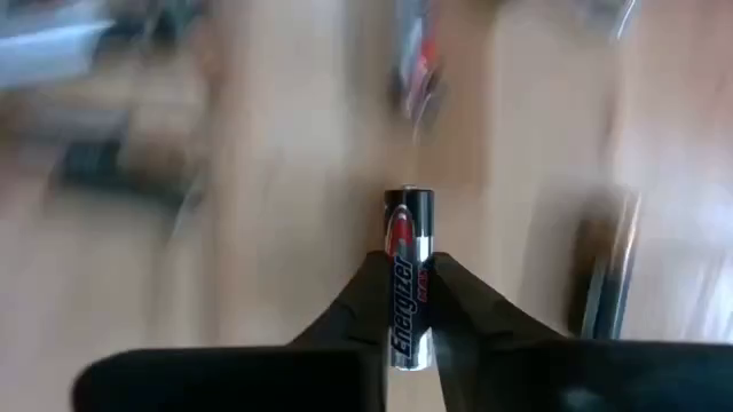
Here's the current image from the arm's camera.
How far apart, point to point, are the spot at pixel 649,204 and the spot at pixel 609,267 in centimeters? No need to be exact.
=> 3 centimeters
Estimate how far from the lens the spot at pixel 609,267 is. (Unit: centimeters) No need to be exact.
=> 13 centimeters
How far from the spot at pixel 578,318 is the spot at pixel 386,20 in centimeters? No need to be exact.
=> 12 centimeters
Say whether the spot at pixel 470,306 is located less than 3.9 centimeters from the camera that shot this. Return a boolean.
=> false
What's the straight distance from the spot at pixel 113,97 over to the spot at pixel 470,306 in centimeters? No need to be exact.
=> 12 centimeters
What's the distance to the spot at pixel 400,204 from the camera position in centimeters? No need to be exact.
=> 9 centimeters
